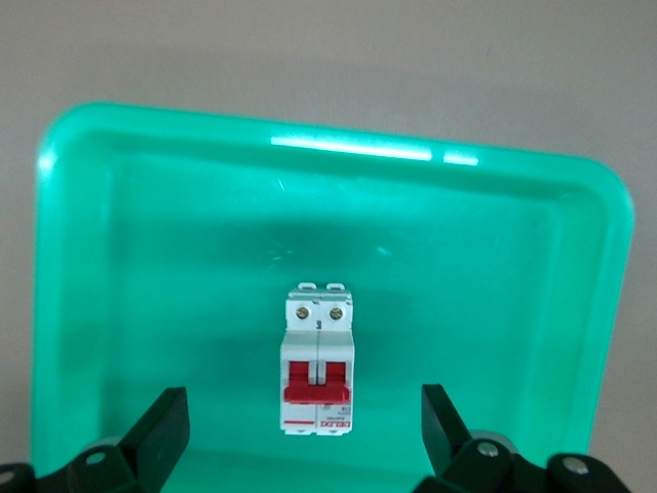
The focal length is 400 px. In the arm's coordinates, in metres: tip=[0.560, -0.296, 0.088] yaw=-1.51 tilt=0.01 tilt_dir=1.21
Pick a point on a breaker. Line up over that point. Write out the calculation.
Breaker: pixel (318, 359)
Going straight down, the gripper lands at: (309, 362)
Offset right in the picture ~ 0.005 m
Offset up in the picture ~ 0.002 m
Picture right, in the arm's axes = (cos(yaw), sin(yaw)) = (cos(-1.51), sin(-1.51)) = (0.061, -0.998)
Picture up, in the arm's axes = (-sin(yaw), cos(yaw)) = (0.998, 0.061)
Move = offset right * picture right + offset up * picture up = 0.005 * (0.061, -0.998) + 0.002 * (0.998, 0.061) = (0.002, -0.005) m
Target = tip + move = (0.560, -0.296) + (0.002, -0.005) = (0.562, -0.301) m
Length of the move = sqrt(0.002**2 + (-0.005)**2) = 0.005 m
Lined up before the move (within 0.02 m)? 0.005 < 0.02, so yes
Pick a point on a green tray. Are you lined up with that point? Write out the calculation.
Green tray: pixel (104, 257)
Going straight down, the gripper lands at: (309, 362)
Offset right in the picture ~ -0.132 m
Offset up in the picture ~ 0.046 m
Picture right, in the arm's axes = (cos(yaw), sin(yaw)) = (cos(-1.51), sin(-1.51)) = (0.061, -0.998)
Picture up, in the arm's axes = (-sin(yaw), cos(yaw)) = (0.998, 0.061)
Move = offset right * picture right + offset up * picture up = -0.132 * (0.061, -0.998) + 0.046 * (0.998, 0.061) = (0.038, 0.135) m
Target = tip + move = (0.560, -0.296) + (0.038, 0.135) = (0.598, -0.161) m
Length of the move = sqrt(0.038**2 + 0.135**2) = 0.140 m
Lined up (within 0.02 m)? 0.140 >= 0.02, so no
